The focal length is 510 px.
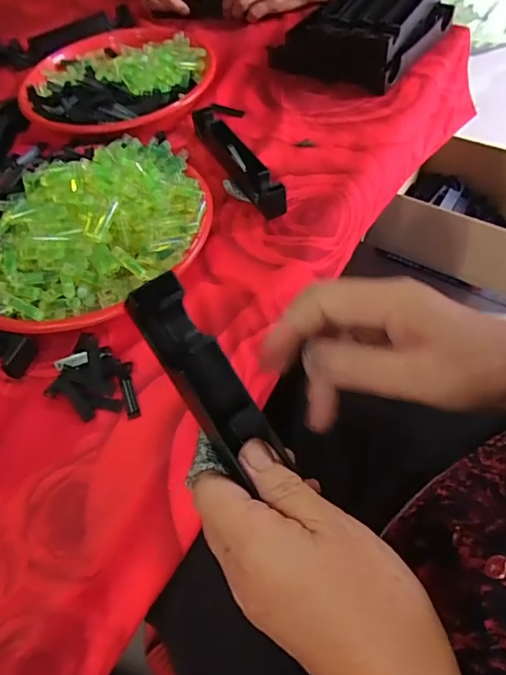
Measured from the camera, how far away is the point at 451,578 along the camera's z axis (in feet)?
0.90

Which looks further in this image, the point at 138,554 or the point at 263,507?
the point at 138,554

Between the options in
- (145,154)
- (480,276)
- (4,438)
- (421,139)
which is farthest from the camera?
(480,276)

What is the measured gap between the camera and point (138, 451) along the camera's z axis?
1.232ft

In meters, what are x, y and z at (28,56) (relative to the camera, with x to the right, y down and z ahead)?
(-0.336, -0.420, 0.761)

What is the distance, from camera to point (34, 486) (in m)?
0.37

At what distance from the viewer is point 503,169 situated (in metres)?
1.12

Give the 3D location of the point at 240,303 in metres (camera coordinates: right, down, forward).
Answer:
(-0.011, -0.030, 0.449)

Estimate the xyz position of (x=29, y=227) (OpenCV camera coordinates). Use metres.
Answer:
(-0.195, -0.096, 0.443)

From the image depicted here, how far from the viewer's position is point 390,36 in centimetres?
60.4

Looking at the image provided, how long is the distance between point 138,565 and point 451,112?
741 millimetres

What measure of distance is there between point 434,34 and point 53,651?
82.2 cm

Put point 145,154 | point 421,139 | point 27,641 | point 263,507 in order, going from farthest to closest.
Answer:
point 421,139 > point 145,154 > point 27,641 > point 263,507

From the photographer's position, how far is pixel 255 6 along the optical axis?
734mm

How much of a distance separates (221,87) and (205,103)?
0.110ft

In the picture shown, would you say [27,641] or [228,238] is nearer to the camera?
[27,641]

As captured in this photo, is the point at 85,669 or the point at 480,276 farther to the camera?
the point at 480,276

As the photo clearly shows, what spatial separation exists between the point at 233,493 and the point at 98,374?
21.9 centimetres

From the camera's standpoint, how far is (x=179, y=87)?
64.0 cm

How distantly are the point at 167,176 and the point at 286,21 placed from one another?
411mm

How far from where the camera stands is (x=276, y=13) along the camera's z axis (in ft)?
2.48

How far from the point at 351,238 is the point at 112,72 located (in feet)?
1.27

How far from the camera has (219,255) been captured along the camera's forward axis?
0.48 meters
